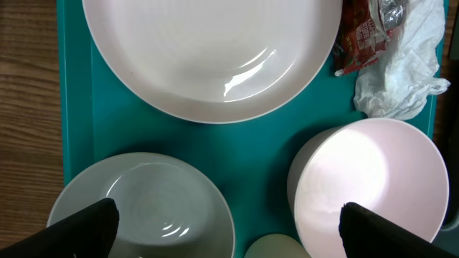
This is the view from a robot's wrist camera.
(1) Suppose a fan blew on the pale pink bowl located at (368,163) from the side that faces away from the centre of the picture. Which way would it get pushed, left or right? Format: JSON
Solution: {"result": "left"}
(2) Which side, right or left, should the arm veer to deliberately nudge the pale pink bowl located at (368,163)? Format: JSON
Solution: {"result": "right"}
